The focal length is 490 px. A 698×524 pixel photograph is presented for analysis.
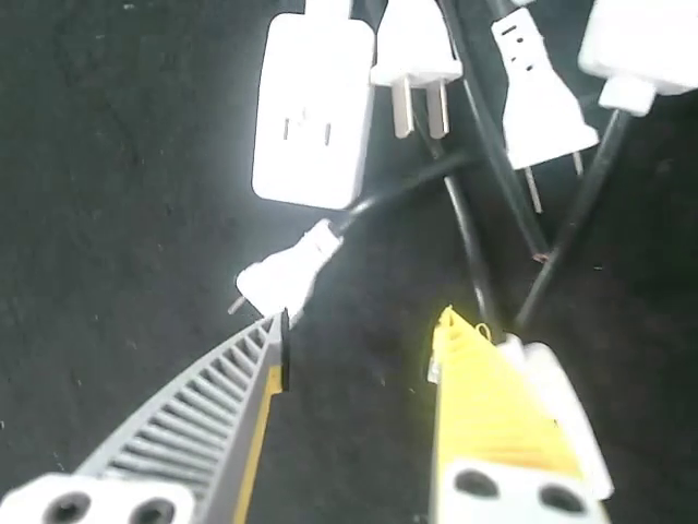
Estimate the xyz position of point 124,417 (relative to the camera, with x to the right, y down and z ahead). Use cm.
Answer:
(-8.6, 6.6, 20.3)

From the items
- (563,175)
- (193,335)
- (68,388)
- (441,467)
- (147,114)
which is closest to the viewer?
(441,467)

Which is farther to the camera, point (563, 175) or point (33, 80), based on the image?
point (33, 80)

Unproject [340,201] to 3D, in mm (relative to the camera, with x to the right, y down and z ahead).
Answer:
(1, -14, 134)

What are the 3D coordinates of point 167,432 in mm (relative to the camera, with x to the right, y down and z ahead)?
(-30, 31, 87)

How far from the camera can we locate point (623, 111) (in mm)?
127

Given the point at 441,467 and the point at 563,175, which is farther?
the point at 563,175

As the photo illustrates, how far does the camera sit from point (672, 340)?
0.479 ft

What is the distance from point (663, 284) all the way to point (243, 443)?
12.4 centimetres

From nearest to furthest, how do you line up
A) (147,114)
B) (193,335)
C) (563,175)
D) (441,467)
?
(441,467) → (563,175) → (147,114) → (193,335)

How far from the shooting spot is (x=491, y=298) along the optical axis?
150 millimetres

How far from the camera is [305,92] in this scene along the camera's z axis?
127mm

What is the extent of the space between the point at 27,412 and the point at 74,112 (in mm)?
133

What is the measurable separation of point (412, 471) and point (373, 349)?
49 millimetres

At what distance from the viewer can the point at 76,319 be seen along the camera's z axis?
7.71 inches

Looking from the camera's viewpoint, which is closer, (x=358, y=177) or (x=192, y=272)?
(x=358, y=177)

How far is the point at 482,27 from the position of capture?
0.129 m

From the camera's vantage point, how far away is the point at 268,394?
4.35 inches

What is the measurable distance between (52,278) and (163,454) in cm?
13.9

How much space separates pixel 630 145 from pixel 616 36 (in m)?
0.030

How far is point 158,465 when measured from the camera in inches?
3.18

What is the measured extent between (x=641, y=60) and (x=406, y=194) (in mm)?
66

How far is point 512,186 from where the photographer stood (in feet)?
0.459
